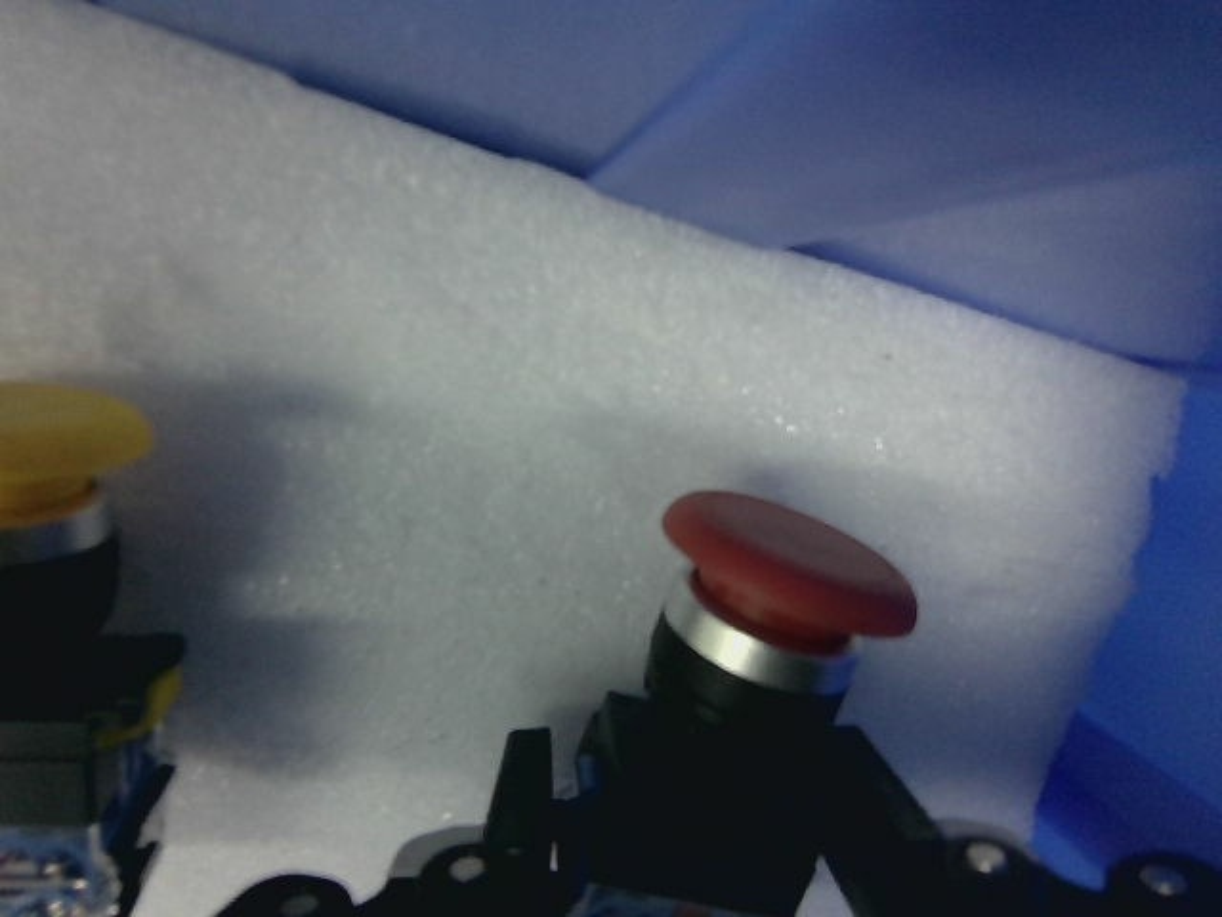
Q: the red button at x=799, y=583, width
Give it in cm.
A: 4.2 cm
Q: In terms of depth, which comes first from the camera: the white foam at x=434, y=373 or the red button at x=799, y=583?
A: the red button
